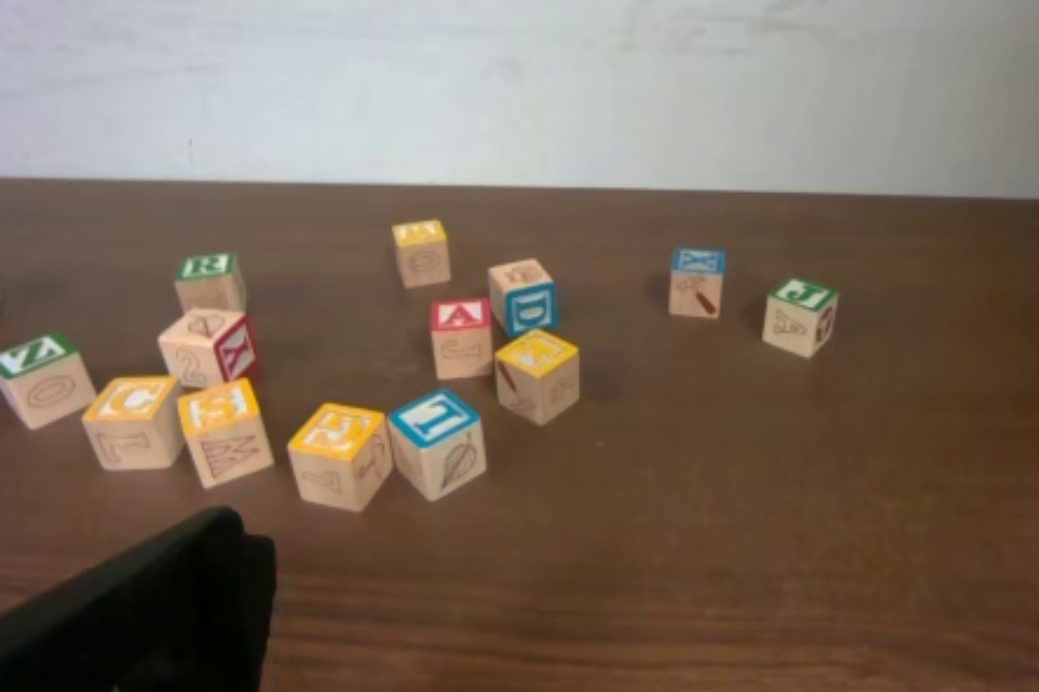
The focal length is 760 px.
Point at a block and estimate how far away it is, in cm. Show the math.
Location: (341, 442)
Opposite edges: (288, 446), (390, 466)
Size in the image = √((390 − 288)² + (466 − 446)²) = 104 px
Actual size ≈ 4.2 cm
Depth = focal length × actual size ÷ size in the image = 760 × 4.2 ÷ 104 = 30.7 cm
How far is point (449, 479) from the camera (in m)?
0.330
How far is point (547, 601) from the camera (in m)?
0.287
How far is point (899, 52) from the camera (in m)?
0.585
